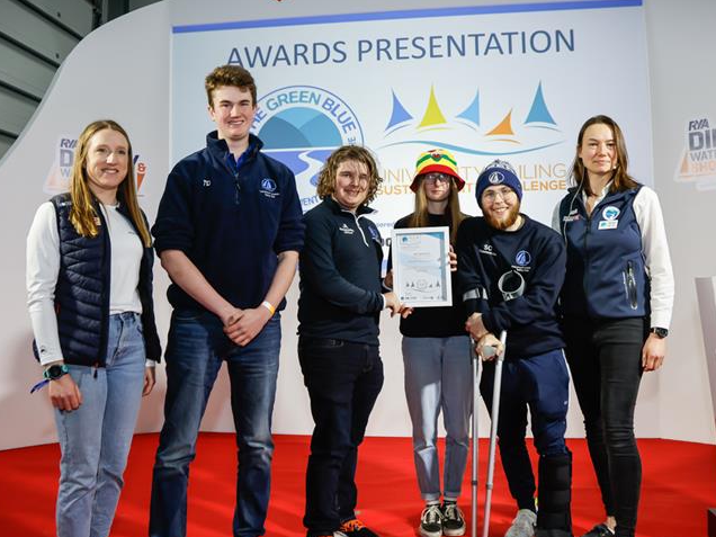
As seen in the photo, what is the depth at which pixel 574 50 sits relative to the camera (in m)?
4.90

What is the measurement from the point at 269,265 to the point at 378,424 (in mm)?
3093

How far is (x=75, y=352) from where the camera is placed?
77.3 inches

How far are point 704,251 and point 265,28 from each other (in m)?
3.79

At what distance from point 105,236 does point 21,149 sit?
3457mm

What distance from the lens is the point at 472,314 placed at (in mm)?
2500

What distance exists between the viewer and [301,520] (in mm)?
2995

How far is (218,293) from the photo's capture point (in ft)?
7.14

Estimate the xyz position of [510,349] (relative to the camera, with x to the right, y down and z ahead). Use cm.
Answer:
(58, 31, 244)

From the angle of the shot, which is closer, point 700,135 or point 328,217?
point 328,217

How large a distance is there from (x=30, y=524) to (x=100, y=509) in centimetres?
119

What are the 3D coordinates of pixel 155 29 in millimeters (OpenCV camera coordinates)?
(-1631, -1930, 5350)

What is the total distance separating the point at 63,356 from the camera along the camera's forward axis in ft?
6.43

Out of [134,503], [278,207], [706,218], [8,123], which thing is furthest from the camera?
[8,123]

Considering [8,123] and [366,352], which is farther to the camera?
[8,123]

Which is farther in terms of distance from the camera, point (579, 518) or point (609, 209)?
point (579, 518)

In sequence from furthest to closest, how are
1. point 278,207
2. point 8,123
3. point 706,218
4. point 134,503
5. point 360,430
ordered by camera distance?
point 8,123 > point 706,218 > point 134,503 > point 360,430 > point 278,207

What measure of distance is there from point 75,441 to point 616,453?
178cm

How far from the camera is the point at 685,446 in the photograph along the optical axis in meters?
4.45

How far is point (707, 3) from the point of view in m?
4.70

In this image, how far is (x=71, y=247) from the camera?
1996 mm

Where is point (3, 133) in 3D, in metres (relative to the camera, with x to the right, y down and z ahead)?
(-3.03, -1.16, 5.72)

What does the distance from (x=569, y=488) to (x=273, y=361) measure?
1179 millimetres
